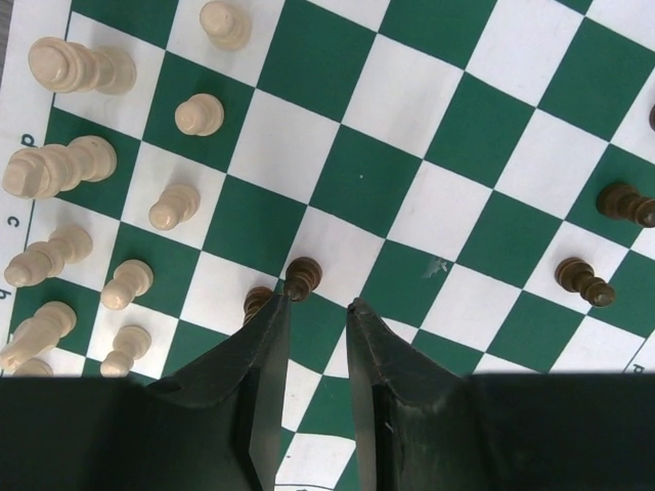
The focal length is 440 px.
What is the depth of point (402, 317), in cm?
21.3
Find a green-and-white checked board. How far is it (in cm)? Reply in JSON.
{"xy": [436, 122], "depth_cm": 18.2}
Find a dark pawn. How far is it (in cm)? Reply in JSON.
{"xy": [577, 280], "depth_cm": 19.5}
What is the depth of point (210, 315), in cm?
21.0
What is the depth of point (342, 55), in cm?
17.3
